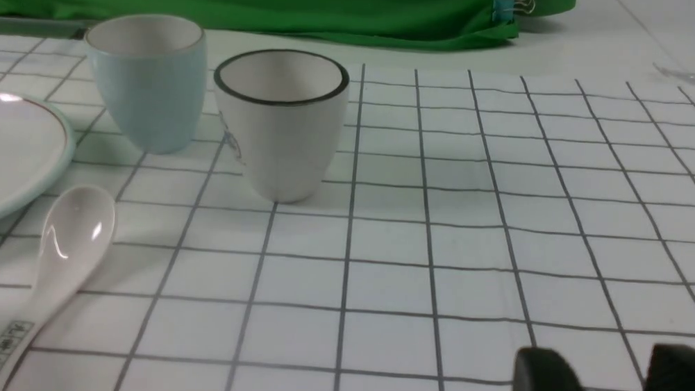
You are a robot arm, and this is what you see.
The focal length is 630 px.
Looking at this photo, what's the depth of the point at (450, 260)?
14.0 inches
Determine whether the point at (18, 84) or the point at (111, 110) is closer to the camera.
the point at (111, 110)
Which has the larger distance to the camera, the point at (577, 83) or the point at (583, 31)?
the point at (583, 31)
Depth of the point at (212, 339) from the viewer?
11.9 inches
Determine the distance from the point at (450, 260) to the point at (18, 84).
14.7 inches
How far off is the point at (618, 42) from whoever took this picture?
25.8 inches
